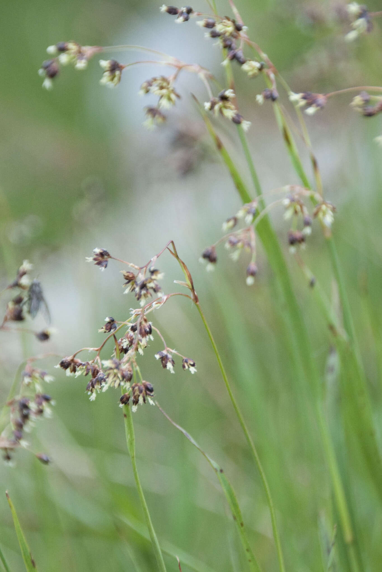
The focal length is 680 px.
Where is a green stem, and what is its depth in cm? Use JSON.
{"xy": [250, 161], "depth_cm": 13.5}
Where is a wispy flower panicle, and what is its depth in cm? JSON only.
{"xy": [130, 336], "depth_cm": 10.7}
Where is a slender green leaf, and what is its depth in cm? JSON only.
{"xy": [225, 157], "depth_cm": 13.6}
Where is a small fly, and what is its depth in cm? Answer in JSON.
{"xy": [36, 301], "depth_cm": 13.6}
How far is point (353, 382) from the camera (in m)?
0.14
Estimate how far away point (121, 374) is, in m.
0.10
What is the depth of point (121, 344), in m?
0.11
